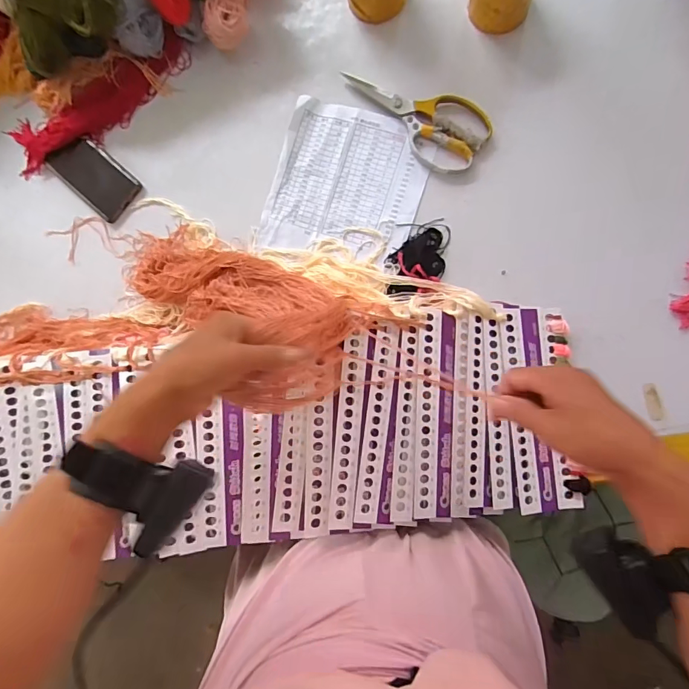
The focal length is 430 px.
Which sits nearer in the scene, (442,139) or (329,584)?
(329,584)

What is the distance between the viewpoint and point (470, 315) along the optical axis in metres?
0.512

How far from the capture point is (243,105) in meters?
0.623

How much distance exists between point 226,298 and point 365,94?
0.338 metres

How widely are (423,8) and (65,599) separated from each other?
76.5 centimetres

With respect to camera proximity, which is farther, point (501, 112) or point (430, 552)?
point (501, 112)

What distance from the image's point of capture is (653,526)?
0.953ft

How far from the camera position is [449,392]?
506mm

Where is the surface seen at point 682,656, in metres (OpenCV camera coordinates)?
(0.229, 0.212, 0.290)

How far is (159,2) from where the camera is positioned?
554mm

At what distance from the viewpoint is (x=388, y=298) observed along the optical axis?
0.567m

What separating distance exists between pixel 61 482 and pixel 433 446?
358 millimetres

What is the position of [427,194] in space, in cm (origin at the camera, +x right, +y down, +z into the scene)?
(11.3, -20.4, 58.1)

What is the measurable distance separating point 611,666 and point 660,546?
118.9 centimetres

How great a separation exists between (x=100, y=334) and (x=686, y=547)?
684mm

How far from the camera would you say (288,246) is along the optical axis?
60.4 centimetres

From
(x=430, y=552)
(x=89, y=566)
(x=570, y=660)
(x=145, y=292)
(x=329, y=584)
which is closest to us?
(x=89, y=566)

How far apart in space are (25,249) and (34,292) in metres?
0.068

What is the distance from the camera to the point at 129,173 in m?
0.625

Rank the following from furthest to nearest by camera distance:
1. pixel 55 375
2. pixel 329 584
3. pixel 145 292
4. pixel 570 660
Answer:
pixel 570 660 → pixel 145 292 → pixel 55 375 → pixel 329 584

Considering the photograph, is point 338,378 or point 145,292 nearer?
point 338,378

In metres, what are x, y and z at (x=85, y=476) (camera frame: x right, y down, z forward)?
(-0.173, 0.088, 0.285)

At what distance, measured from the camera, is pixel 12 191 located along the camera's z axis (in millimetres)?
664
